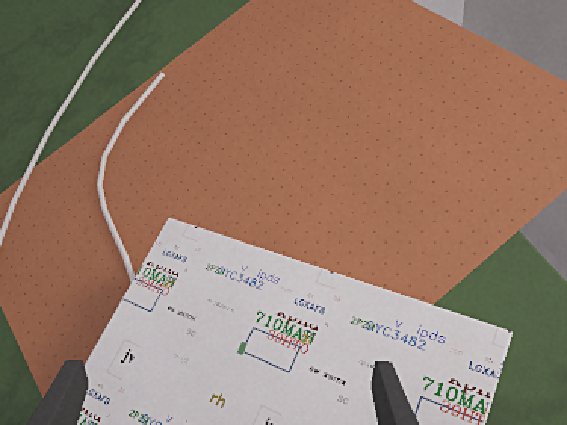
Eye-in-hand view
1. In three-dimensional space, how far apart are the point at (545, 295) and the point at (195, 24)?
A) 286 mm
B) 137 mm
A)
2. Identify whichever of the point at (470, 109) and the box seen at (272, 389) lies farther from the camera.
A) the box seen at (272, 389)
B) the point at (470, 109)
B)
3. Could you figure out which of the point at (195, 24) and the point at (117, 393) is farther away?
A) the point at (195, 24)
B) the point at (117, 393)
A)
4. From where this photo was taken, how far away is the point at (105, 232)?
A) 62 mm
B) 176 mm
C) 104 mm
D) 296 mm
D)
